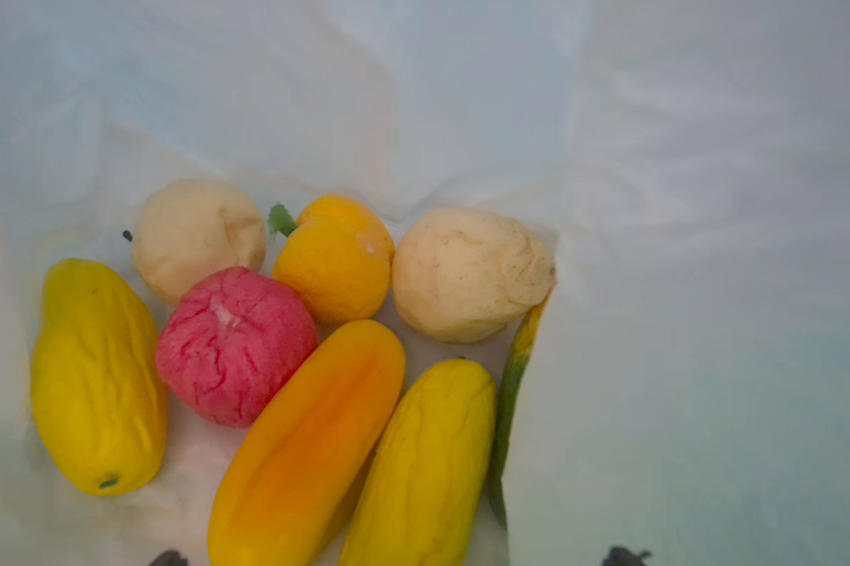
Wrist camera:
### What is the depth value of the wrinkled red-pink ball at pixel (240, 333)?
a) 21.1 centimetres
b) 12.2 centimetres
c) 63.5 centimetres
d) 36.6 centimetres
a)

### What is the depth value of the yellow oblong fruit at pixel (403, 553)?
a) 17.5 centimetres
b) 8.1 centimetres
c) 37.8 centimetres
a)

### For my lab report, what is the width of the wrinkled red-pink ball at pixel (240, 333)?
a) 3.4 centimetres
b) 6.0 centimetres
b)

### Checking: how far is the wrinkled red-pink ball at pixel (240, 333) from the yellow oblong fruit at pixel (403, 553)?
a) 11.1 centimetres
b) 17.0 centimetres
a)

